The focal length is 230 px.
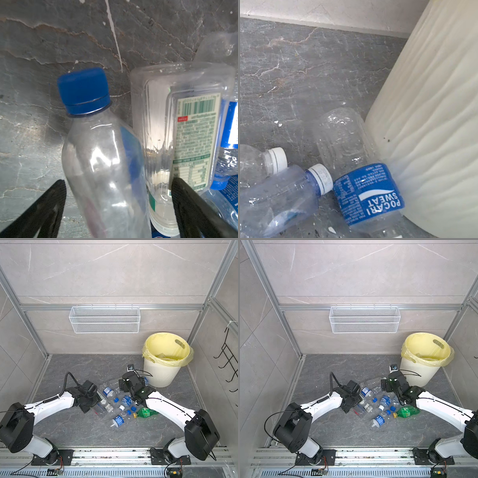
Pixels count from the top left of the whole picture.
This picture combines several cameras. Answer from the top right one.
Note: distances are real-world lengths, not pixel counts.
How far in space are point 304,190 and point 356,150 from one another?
7.2 centimetres

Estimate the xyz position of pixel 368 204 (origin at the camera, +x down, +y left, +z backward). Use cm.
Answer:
(7.9, -0.7, -23.6)

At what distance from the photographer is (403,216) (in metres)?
0.309

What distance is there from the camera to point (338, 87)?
381 millimetres

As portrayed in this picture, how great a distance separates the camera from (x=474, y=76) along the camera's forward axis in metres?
0.180

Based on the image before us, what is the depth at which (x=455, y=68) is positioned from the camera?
0.190 meters

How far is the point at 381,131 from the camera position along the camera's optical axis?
11.31 inches

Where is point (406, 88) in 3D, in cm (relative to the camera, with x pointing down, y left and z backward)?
(-2.6, -3.9, -24.2)

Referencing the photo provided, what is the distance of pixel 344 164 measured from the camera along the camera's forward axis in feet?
0.831

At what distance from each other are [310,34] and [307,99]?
0.141 meters

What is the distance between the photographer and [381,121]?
0.289m

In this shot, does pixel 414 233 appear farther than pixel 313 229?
Yes

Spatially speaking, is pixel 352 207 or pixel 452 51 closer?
pixel 452 51

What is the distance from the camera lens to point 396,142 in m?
0.263

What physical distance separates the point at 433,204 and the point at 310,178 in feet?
0.398

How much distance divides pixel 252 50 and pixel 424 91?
0.926ft

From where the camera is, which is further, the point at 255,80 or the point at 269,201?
the point at 255,80

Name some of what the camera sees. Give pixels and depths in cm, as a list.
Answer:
- white cap [325, 179]: 25.0 cm
- blue-labelled Pocari Sweat bottle [364, 191]: 23.9 cm
